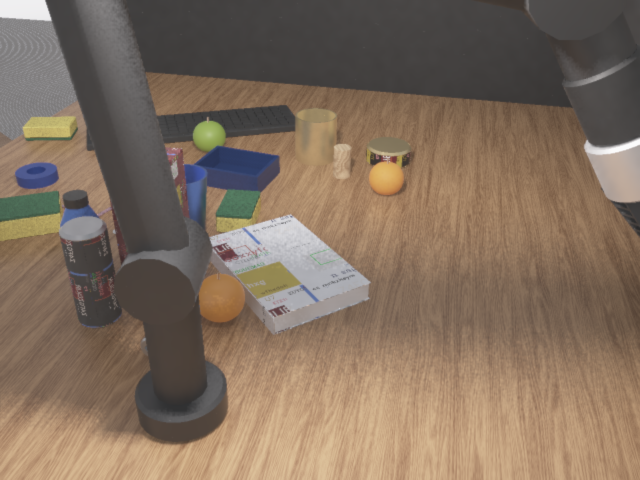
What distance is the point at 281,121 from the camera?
4.473 feet

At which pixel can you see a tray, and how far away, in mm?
(241, 165), 1199 mm

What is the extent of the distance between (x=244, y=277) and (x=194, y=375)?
0.762ft

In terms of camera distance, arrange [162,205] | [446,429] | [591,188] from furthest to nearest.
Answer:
[591,188]
[446,429]
[162,205]

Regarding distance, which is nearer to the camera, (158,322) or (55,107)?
(158,322)

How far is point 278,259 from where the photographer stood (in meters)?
0.888

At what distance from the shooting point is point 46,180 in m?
1.118

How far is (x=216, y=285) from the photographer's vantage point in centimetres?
78.3

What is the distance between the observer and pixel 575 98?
19.81 inches

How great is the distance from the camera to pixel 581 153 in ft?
4.228

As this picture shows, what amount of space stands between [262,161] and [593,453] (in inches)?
29.43

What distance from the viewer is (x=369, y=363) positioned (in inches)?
29.56

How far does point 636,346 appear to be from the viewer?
2.576 feet

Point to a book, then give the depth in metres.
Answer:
(287, 272), 0.861 metres

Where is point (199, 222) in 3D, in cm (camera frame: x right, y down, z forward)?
(-18.0, -2.6, 95.8)

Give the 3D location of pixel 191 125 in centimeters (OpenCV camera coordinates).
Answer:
(-26.7, -23.8, 133.8)

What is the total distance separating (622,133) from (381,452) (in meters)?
0.370

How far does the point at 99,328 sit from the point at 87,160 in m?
0.523

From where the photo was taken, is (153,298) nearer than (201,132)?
Yes
